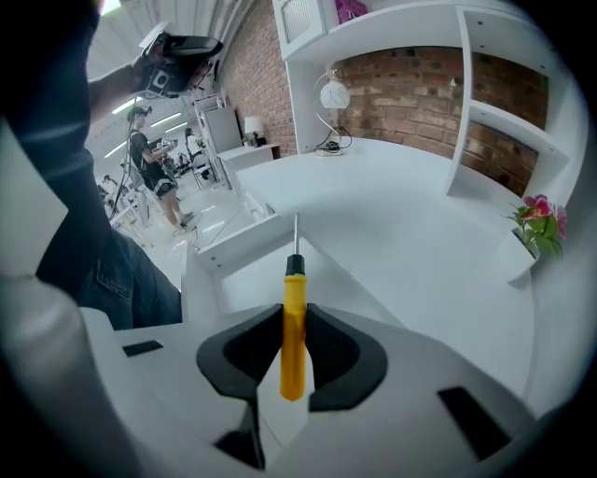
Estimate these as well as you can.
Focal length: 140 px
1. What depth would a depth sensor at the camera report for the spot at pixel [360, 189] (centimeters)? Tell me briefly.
Estimated at 34 centimetres.
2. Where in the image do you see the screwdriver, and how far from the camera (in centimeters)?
[292, 326], 10 centimetres
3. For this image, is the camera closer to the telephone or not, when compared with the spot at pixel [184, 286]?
I can't spot any telephone.
